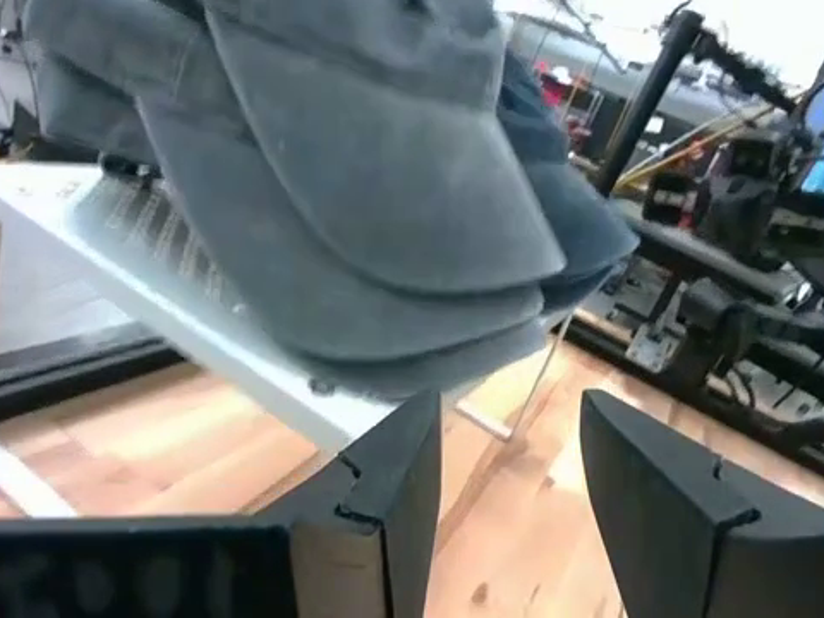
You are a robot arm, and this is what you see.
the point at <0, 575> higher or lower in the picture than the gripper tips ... lower
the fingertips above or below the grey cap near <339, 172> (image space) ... below
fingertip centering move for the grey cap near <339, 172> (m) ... left: 0.059 and up: 0.033
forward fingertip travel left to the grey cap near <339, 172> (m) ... 0.123
